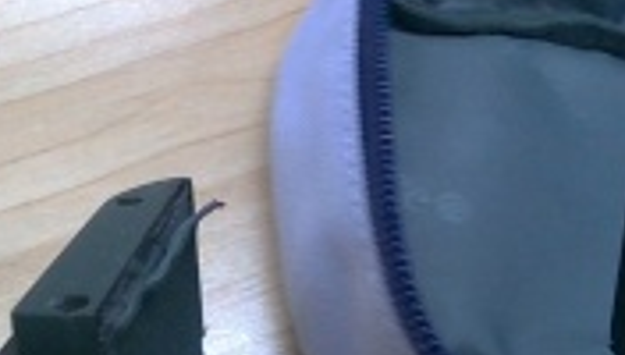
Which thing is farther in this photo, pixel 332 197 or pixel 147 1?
pixel 147 1

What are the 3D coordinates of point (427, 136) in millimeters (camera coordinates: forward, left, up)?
(156, -24, 8)

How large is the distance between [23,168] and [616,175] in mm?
121

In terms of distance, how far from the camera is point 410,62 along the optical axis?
0.168 metres

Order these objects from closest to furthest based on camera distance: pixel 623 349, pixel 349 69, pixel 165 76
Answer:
1. pixel 623 349
2. pixel 349 69
3. pixel 165 76

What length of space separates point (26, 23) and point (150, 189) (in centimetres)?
8.6

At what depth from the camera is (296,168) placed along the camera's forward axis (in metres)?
0.135

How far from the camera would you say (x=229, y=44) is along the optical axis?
17.6cm

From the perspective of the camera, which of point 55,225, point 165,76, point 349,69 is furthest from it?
point 165,76

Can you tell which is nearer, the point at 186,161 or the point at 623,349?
the point at 623,349

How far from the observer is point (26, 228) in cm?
14.5

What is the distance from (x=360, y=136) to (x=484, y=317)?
39mm

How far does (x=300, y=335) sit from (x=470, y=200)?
1.67 inches

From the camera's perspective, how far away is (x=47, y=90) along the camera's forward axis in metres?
0.161

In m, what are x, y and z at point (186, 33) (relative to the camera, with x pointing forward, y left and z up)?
(0.175, 0.028, 0.031)

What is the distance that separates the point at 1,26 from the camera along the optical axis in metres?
0.168

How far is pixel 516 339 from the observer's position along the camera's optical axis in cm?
12.9

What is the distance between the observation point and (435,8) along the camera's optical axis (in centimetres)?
17.2

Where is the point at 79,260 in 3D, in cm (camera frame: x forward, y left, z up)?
(8.3, 2.5, -0.9)

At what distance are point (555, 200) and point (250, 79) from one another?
0.230 ft

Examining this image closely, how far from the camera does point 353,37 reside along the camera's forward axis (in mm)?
127

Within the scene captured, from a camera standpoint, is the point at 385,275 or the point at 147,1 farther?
the point at 147,1
